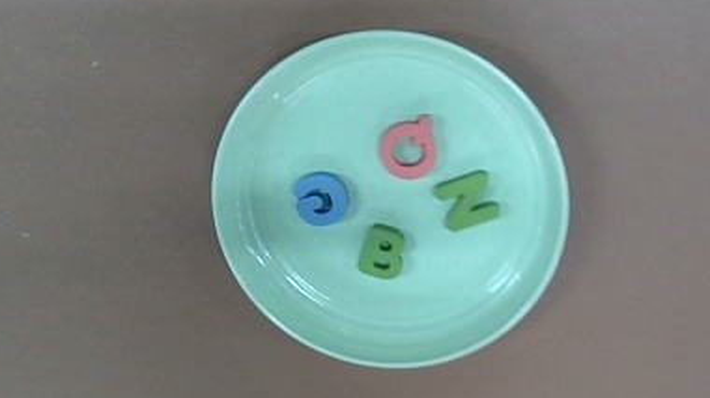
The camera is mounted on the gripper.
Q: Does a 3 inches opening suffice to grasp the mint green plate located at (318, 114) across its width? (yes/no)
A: no
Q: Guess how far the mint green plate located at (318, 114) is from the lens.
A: approx. 16.0 inches
